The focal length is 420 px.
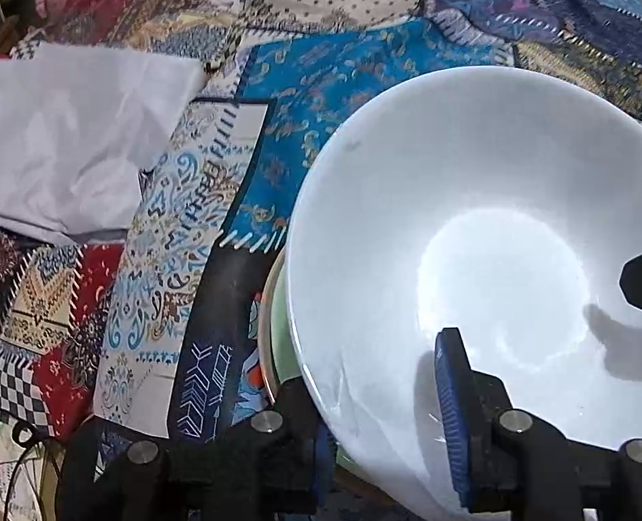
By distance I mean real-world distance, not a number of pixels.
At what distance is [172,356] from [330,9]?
472 mm

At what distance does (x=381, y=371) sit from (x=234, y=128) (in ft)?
0.87

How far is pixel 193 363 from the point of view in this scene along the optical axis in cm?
22.2

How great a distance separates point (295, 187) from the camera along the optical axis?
0.26 m

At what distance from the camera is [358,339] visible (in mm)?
116

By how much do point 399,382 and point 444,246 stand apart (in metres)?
0.05

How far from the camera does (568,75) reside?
31.8cm

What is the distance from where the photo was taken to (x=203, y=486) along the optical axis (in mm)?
69

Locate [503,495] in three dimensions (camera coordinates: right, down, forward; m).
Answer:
(0.031, 0.044, 0.063)

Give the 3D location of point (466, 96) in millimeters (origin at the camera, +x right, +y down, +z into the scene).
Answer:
(47, -55, 125)

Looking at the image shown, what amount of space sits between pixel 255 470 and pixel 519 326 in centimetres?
10.5

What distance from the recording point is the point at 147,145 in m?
0.47

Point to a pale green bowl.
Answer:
(275, 335)

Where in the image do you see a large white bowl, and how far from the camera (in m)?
(502, 261), 0.142 m

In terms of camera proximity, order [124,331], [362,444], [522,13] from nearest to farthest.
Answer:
[362,444]
[124,331]
[522,13]

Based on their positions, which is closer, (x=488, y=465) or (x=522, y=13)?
(x=488, y=465)

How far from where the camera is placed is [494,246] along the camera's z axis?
144 mm

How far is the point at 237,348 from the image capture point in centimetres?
22.6

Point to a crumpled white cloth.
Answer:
(60, 152)

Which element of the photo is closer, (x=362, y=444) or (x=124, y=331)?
(x=362, y=444)
